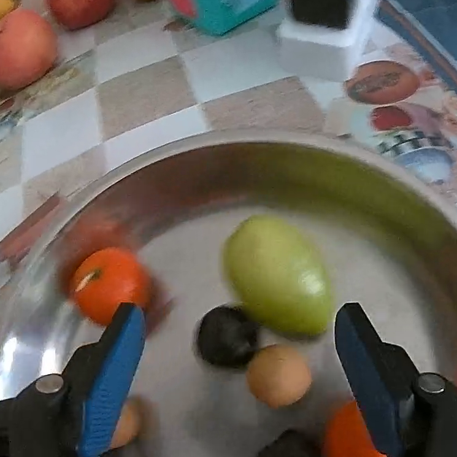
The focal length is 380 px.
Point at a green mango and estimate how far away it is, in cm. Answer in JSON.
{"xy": [274, 267], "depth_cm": 14.0}
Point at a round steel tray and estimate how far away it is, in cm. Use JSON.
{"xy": [400, 253], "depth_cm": 15.7}
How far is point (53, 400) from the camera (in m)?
0.067
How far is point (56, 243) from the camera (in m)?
0.170
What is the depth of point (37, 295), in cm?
16.4
